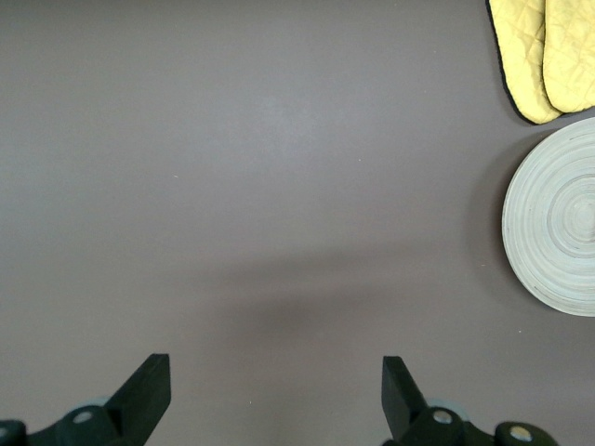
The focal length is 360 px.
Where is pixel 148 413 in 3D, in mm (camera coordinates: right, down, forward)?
(-55, 68, 130)

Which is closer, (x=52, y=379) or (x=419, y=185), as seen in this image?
(x=419, y=185)

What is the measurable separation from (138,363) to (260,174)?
14.50 inches

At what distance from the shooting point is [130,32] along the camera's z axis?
518 mm

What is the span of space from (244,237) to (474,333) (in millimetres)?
404

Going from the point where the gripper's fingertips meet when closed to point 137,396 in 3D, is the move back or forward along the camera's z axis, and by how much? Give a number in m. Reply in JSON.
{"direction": "back", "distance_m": 0.044}

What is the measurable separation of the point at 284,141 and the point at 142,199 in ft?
0.768

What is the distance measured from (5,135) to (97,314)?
0.997 ft

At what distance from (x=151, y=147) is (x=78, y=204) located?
5.73 inches

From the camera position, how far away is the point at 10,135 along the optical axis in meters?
0.536

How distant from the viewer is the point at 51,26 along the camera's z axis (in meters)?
0.517

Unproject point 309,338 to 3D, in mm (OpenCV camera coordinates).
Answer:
(14, 180, 579)

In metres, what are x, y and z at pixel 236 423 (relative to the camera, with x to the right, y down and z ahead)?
(-0.107, 0.328, 0.599)

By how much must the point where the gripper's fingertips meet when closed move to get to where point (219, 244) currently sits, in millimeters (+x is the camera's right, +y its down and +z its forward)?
(-113, -35, 387)

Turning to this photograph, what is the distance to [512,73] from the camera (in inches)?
20.57

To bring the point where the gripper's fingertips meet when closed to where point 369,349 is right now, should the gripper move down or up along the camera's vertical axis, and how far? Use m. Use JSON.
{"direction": "down", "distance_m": 0.137}

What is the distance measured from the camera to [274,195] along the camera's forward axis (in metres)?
0.548

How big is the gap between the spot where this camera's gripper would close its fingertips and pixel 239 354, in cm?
45.0

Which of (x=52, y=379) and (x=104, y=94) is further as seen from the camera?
(x=52, y=379)

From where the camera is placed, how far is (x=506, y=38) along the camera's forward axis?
51.7cm

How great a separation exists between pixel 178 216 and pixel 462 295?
465mm

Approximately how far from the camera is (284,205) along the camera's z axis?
1.804 feet

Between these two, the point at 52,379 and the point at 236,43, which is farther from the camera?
the point at 52,379

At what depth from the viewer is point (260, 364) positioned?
23.01 inches

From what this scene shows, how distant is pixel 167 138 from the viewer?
53.7 centimetres
